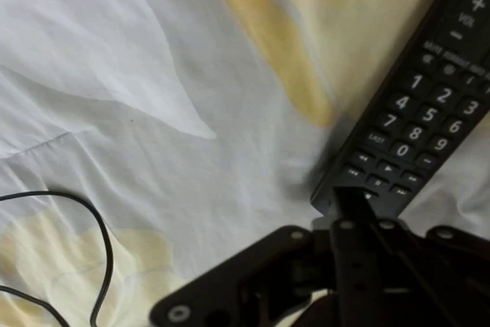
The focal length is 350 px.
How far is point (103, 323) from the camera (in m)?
0.315
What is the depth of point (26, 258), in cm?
30.1
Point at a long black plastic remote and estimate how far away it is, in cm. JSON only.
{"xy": [479, 38], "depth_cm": 14.4}
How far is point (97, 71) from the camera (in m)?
0.197
